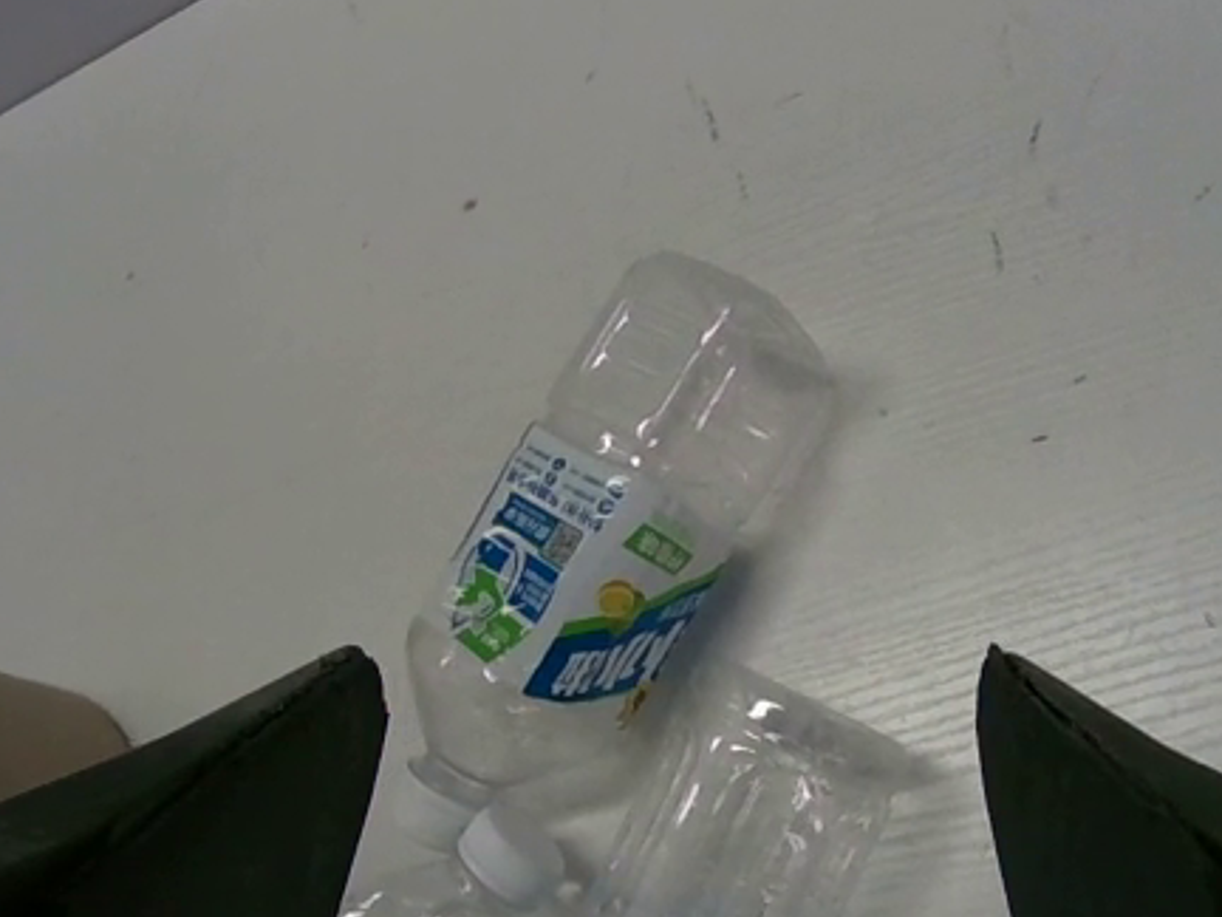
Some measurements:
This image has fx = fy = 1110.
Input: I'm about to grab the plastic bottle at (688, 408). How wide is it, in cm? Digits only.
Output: 7.1
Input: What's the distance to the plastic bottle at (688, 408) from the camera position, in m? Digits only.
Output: 0.325
